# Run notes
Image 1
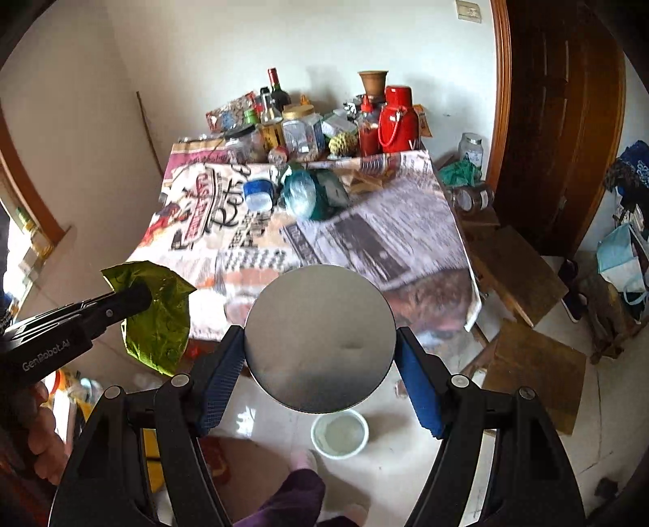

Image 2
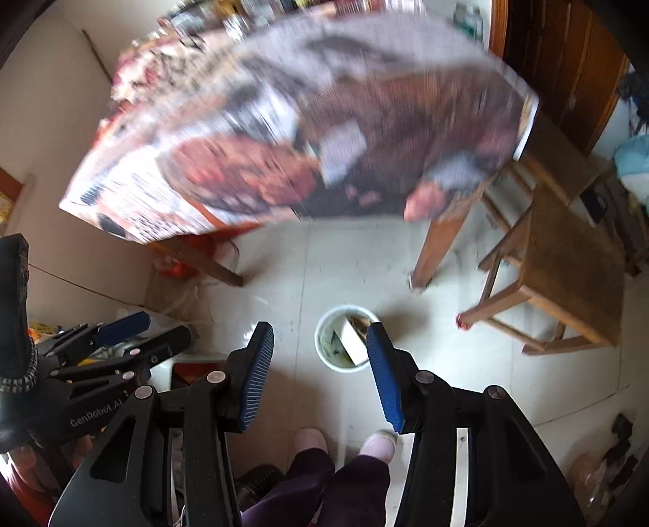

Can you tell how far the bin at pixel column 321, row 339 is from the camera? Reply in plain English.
The camera is separated from the bin at pixel column 321, row 339 by 67.8 cm.
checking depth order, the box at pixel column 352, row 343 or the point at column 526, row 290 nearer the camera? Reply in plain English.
Of the two, the box at pixel column 352, row 343 and the point at column 526, row 290, the one nearest the camera is the point at column 526, row 290.
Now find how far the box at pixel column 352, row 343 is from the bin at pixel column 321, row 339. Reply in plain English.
The vector from the bin at pixel column 321, row 339 to the box at pixel column 352, row 343 has a length of 8.6 cm.
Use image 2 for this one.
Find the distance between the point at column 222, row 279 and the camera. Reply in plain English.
The image puts the point at column 222, row 279 at a depth of 84.4 cm.
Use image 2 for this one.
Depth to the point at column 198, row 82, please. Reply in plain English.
Along the camera's viewing axis, the point at column 198, row 82 is 25.8 cm out.
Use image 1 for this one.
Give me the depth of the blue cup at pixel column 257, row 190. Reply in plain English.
The estimated depth of the blue cup at pixel column 257, row 190 from the camera is 47.8 cm.
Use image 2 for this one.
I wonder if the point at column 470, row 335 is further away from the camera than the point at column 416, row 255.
No.
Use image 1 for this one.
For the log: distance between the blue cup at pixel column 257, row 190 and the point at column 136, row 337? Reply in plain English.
The point at column 136, row 337 lies at a distance from the blue cup at pixel column 257, row 190 of about 39.8 cm.
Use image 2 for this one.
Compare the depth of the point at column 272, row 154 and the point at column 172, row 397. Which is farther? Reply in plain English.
Out of the point at column 272, row 154 and the point at column 172, row 397, the one further from the camera is the point at column 272, row 154.
